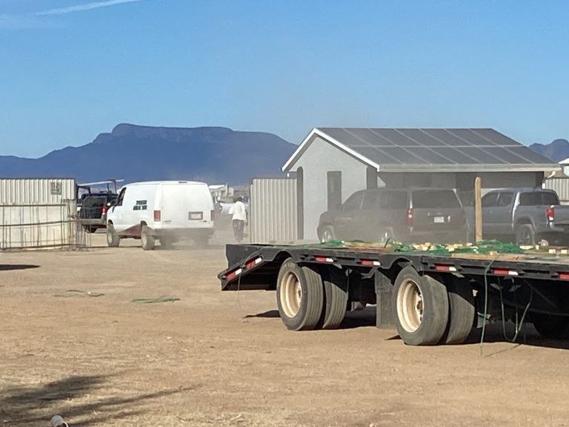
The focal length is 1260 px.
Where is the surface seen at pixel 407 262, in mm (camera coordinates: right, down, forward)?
(1446, 581, 14860)

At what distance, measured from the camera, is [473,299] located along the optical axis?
14.5 m

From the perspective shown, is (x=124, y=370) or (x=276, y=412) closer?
(x=276, y=412)

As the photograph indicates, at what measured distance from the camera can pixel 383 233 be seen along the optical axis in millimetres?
32956

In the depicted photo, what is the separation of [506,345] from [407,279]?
1.40 meters

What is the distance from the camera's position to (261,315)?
62.2 ft

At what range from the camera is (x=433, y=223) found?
32.4 m

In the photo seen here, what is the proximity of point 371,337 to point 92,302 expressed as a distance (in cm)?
683

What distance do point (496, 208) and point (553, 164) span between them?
647cm

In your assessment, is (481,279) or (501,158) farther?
(501,158)

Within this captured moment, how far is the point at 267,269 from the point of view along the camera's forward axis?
17783 millimetres

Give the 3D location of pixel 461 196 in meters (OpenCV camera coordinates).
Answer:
(5.66, -0.53, 40.38)

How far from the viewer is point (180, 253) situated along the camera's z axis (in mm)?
36860

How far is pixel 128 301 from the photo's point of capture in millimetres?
21546

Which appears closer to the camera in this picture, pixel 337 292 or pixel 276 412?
pixel 276 412

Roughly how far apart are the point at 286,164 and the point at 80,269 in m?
15.0

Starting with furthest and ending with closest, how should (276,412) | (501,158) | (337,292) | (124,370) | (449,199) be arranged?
(501,158)
(449,199)
(337,292)
(124,370)
(276,412)

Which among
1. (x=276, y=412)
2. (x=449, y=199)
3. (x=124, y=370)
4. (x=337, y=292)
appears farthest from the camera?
(x=449, y=199)

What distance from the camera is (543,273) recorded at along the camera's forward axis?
42.6ft

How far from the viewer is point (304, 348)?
14.9 meters

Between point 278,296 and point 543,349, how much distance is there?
407 cm

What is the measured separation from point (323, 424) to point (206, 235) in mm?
29837

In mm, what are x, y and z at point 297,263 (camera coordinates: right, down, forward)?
(173, 667, 16812)
